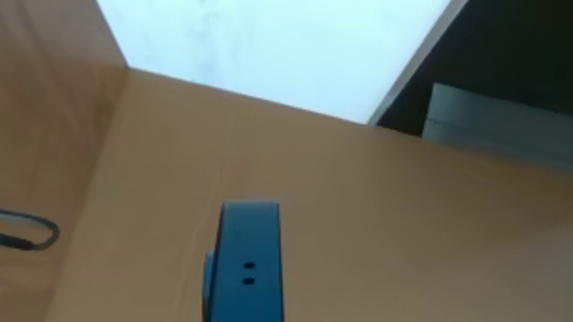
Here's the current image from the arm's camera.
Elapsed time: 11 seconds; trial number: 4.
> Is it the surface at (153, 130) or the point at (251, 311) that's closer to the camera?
point at (251, 311)
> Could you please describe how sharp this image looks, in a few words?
Soft and slightly blurry.
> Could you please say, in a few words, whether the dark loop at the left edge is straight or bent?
Bent into a curve.
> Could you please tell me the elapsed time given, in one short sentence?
The elapsed time is 11 seconds.
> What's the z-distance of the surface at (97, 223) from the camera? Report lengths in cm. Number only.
83.1
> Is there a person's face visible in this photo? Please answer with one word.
No
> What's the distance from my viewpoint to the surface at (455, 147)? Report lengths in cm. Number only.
86.2
